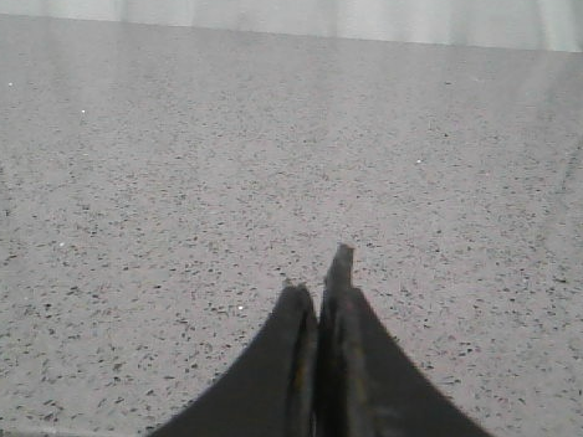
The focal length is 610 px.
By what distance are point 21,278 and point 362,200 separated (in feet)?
0.58

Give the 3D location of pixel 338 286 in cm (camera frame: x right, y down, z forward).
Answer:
(0.9, 1.3, 11.9)

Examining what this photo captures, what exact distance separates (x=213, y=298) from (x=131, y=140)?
0.644 feet

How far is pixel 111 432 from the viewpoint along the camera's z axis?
0.652 feet

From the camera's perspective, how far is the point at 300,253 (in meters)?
0.29

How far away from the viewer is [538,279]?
0.28 meters

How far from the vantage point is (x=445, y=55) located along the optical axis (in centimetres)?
69.2

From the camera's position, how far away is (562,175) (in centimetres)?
38.8

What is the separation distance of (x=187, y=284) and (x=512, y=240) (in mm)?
166

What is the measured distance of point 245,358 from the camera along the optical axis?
9.2 centimetres

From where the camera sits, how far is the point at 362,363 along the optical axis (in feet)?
0.29

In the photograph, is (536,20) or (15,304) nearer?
(15,304)

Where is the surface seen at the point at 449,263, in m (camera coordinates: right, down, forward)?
(0.076, 0.022, 0.290)

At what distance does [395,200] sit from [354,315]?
9.89 inches

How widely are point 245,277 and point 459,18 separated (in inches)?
22.64

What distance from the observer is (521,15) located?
721mm

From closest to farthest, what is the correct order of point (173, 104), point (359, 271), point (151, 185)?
point (359, 271), point (151, 185), point (173, 104)

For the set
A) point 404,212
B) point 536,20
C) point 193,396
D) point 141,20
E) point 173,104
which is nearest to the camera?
point 193,396

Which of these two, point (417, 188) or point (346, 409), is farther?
point (417, 188)

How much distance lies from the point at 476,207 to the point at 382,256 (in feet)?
0.27

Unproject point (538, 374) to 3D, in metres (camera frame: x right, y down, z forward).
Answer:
(0.091, 0.057, 0.224)

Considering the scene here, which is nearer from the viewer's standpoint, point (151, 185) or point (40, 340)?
point (40, 340)

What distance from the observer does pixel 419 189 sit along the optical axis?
36.5 cm
